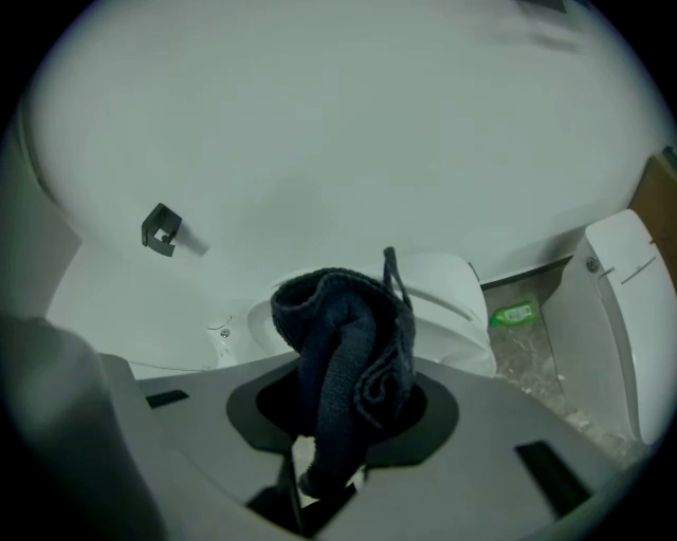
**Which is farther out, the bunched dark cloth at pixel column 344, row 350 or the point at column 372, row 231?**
Farther: the point at column 372, row 231

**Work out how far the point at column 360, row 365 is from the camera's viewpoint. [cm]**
I'd estimate 7 cm.

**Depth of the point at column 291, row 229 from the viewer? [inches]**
Maybe 17 in.

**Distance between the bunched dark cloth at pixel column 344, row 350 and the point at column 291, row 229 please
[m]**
I get 0.43 m.

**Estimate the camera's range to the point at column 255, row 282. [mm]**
Close to 712 mm.

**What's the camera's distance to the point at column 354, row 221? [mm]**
The camera is 408 mm from the point at column 354, row 221.

